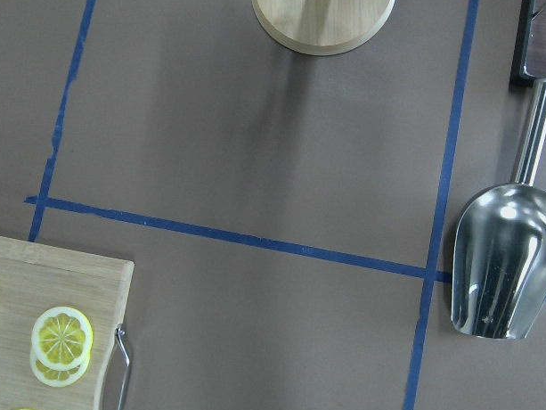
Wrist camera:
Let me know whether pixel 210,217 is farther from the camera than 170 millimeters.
Yes.
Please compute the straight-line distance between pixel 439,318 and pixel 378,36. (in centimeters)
Around 28.9 centimeters.
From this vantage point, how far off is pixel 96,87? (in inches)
Around 17.1 inches.
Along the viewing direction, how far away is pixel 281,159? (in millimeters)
Around 419 millimeters.
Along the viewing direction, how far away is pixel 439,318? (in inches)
Around 15.7 inches.
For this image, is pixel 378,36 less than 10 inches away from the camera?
No.
